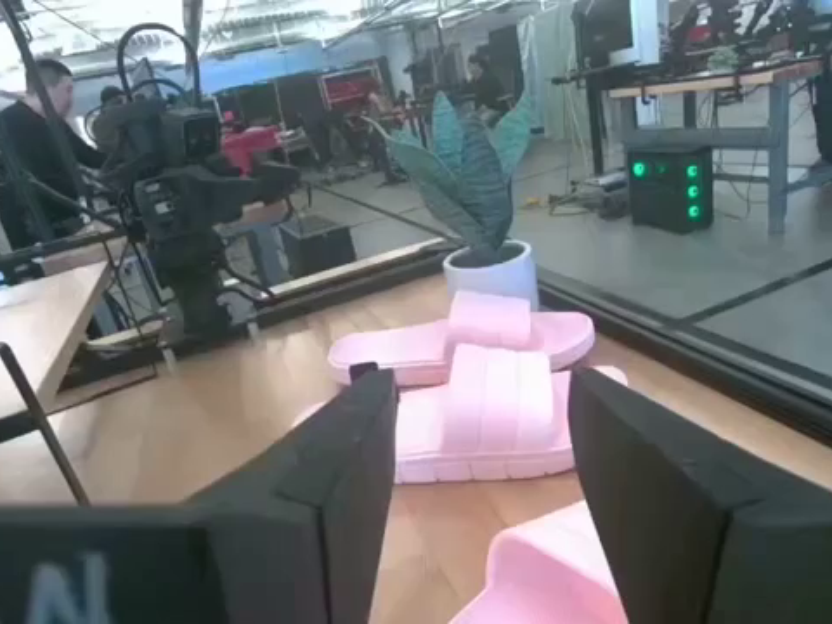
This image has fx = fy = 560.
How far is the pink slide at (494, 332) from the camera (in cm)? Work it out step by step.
Physical size ~ 25.0 cm
Opposite edges: (329, 352), (589, 321)
Size in pixels = sqrt((589 - 329)**2 + (352 - 321)**2) = 262 px
Depth = focal length * physical size / size in pixels = 560 * 25.0 / 262 = 53.4 cm
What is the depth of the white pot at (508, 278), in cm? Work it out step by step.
Physical size ~ 9.5 cm
Opposite edges: (445, 261), (533, 276)
Size in pixels = sqrt((533 - 445)**2 + (276 - 261)**2) = 89 px
Depth = focal length * physical size / size in pixels = 560 * 9.5 / 89 = 59.8 cm
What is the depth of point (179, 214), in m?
0.56
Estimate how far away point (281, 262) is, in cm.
263.8
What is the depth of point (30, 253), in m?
1.86
